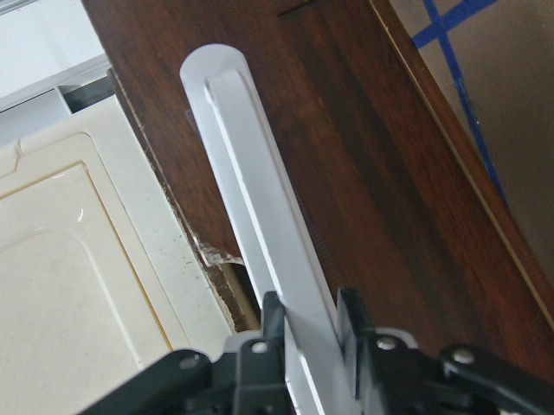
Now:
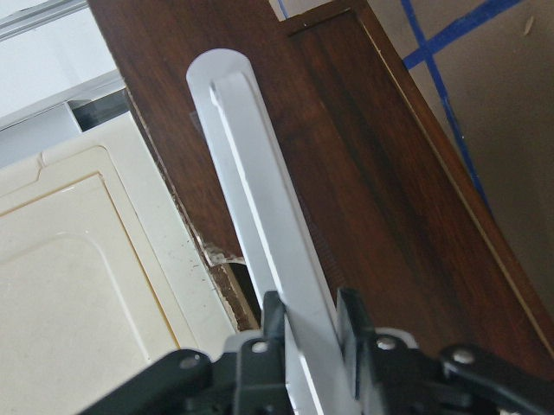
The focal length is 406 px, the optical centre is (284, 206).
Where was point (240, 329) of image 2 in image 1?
[237, 330]
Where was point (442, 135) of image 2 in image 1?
[454, 119]
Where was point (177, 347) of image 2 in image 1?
[170, 349]
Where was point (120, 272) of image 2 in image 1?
[108, 270]
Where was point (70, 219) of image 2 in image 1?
[52, 212]
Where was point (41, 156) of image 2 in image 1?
[18, 144]
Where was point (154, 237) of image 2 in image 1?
[144, 232]
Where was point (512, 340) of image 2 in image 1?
[527, 338]
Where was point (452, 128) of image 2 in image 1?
[465, 112]
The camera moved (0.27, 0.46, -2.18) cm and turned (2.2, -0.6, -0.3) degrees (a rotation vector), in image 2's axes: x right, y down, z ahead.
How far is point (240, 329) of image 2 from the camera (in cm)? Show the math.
In image 1: (237, 330)
Lens distortion: small
With the camera's turn undone = (237, 330) rotated by (-2.2, 0.6, 0.3) degrees = (240, 347)
Parallax in y = 347 − 329 = 18 px
Pixels from centre = 347 − 206 = 141 px
Depth = (focal length × move down − pixels from centre × move ahead) ÷ parallax = (406 × 0.46 − 141 × (-2.18)) ÷ 18 = (186.76 − (-307.38)) ÷ 18 = 494.14 ÷ 18 = 27.5 cm
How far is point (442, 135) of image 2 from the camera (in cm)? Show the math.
In image 1: (454, 119)
Lens distortion: small
With the camera's turn undone = (454, 119) rotated by (-2.2, 0.6, 0.3) degrees = (458, 136)
Parallax in x = 458 − 442 = 16 px
Pixels from centre = 458 − 284 = 174 px
Depth = (focal length × move right − pixels from centre × move ahead) ÷ parallax = (406 × 0.27 − 174 × (-2.18)) ÷ 16 = (109.62 − (-379.32)) ÷ 16 = 488.94 ÷ 16 = 30.6 cm
